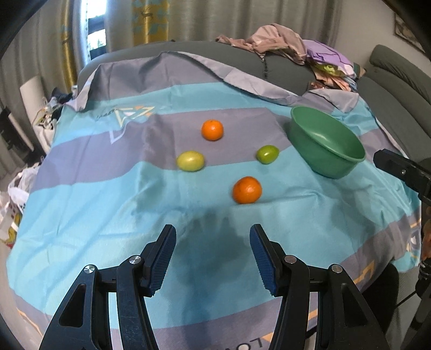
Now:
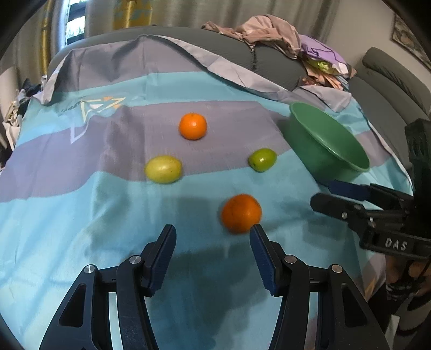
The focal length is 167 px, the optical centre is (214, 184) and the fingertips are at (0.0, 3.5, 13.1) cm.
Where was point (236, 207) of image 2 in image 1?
[242, 185]
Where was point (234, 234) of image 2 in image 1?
[240, 204]
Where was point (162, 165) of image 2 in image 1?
[189, 157]
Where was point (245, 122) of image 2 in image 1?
[255, 126]
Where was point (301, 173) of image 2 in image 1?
[299, 165]
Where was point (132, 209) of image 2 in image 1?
[167, 189]
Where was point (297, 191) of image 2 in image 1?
[296, 179]
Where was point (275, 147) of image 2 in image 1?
[278, 145]
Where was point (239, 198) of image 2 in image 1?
[244, 179]
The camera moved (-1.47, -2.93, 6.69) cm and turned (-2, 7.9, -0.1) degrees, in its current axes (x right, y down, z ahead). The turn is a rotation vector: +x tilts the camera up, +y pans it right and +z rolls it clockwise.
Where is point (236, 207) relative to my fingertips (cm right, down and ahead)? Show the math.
Same point in image 1: (242, 185)
Lens distortion: small
With the camera's turn undone = (242, 185) rotated by (2, -7.9, 0.1) degrees = (219, 179)
Shift in y = 179 - 207 = -28 px
Pixels from centre = 179 - 184 = -5 px
Depth = (focal length * move down - pixels from centre * move ahead) / shift = (167 * (-2.93) - (-5) * 6.69) / (-28) = (-489.31 - (-33.45)) / (-28) = -455.86 / (-28) = 16.3 cm
Right of the camera = (x - centre x) * depth / focal length = (236 - 214) * 16.3 / 167 = 2.1 cm
Down from the camera = (y - centre y) * depth / focal length = (207 - 184) * 16.3 / 167 = 2.2 cm
From the fingertips = (right, down, depth) - fingertips = (2.1, 2.2, 16.3) - (0.0, 3.5, 13.1) = (2.1, -1.3, 3.2) cm
Is that point where the fingertips would close? no
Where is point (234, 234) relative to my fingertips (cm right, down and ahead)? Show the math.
Same point in image 1: (240, 204)
Lens distortion: small
With the camera's turn undone = (240, 204) rotated by (2, -7.9, 0.1) degrees = (217, 198)
Shift in y = 198 - 234 = -36 px
Pixels from centre = 198 - 184 = 14 px
Depth = (focal length * move down - pixels from centre * move ahead) / shift = (167 * (-2.93) - 14 * 6.69) / (-36) = (-489.31 - 93.66) / (-36) = -582.97 / (-36) = 16.2 cm
Right of the camera ~ 2.0 cm
Down from the camera ~ 5.0 cm
From the fingertips = (right, down, depth) - fingertips = (2.0, 5.0, 16.2) - (0.0, 3.5, 13.1) = (2.0, 1.5, 3.1) cm
Is that point where the fingertips would close? no
